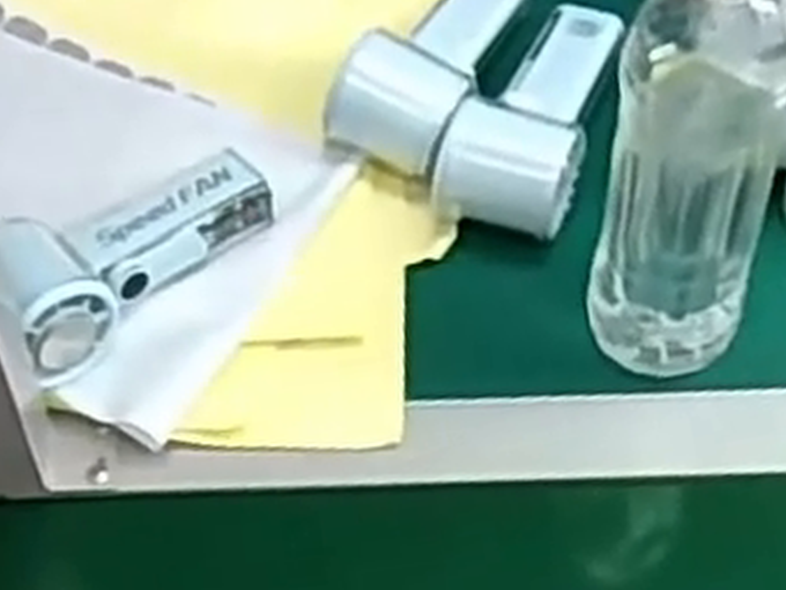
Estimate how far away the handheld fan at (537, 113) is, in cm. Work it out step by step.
Opposite edges: (564, 4), (497, 227)
Real size: about 11.4 cm
Size in pixels = sqrt((564 - 497)^2 + (227 - 4)^2) = 233 px
Focal length: about 1520 px
Distance = focal length * real size / size in pixels = 1520 * 11.4 / 233 = 74.4 cm
